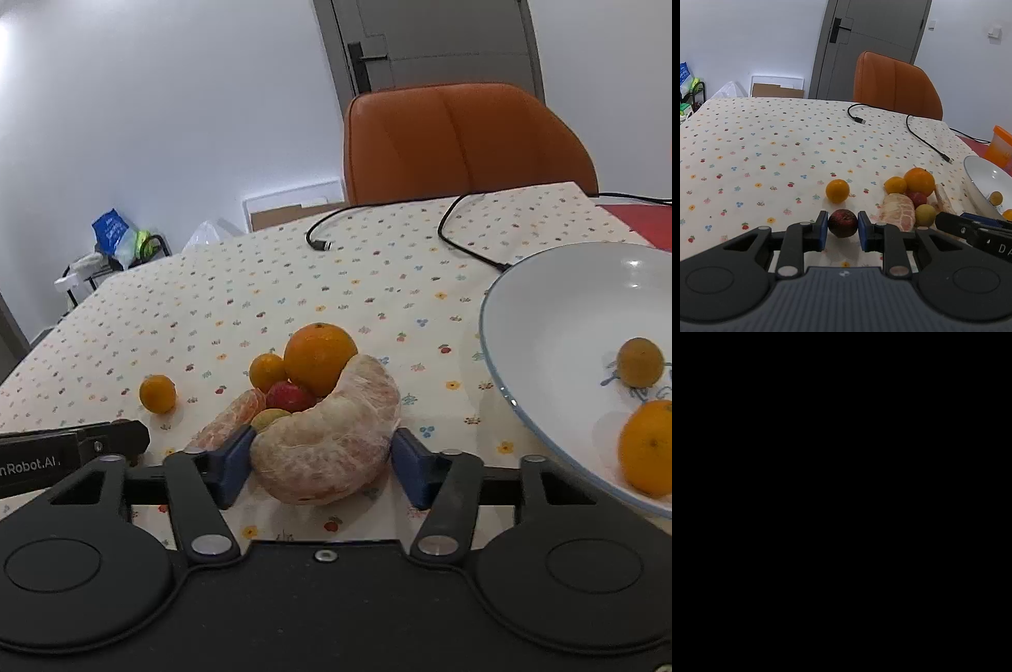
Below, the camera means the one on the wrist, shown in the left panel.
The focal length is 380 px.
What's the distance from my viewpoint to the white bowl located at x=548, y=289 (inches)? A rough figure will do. About 8 in.
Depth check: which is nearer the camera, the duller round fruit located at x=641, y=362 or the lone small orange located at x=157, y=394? The duller round fruit, I think.
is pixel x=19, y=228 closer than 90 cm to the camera Nope
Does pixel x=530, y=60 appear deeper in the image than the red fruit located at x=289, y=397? Yep
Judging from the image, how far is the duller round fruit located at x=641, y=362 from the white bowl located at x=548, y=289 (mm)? About 77 mm, straight-line.
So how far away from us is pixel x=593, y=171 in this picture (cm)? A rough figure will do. Pixel x=593, y=171 sits about 53 cm away.
